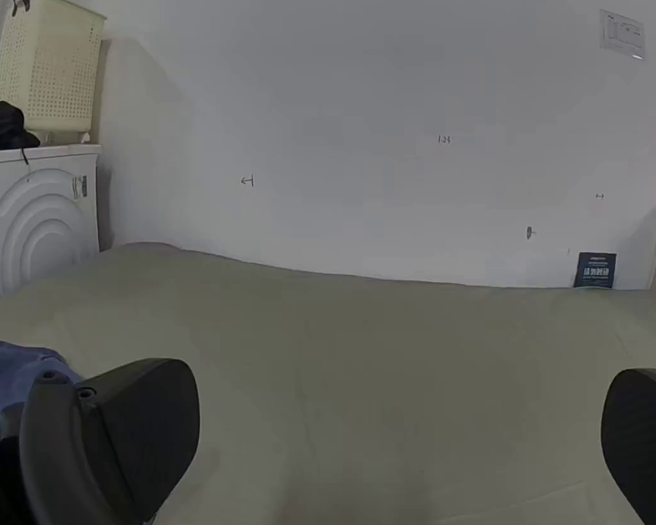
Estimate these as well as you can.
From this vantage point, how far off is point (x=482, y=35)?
About 36.4 in
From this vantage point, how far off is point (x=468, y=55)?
About 37.6 in
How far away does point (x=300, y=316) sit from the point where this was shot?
About 33.8 in
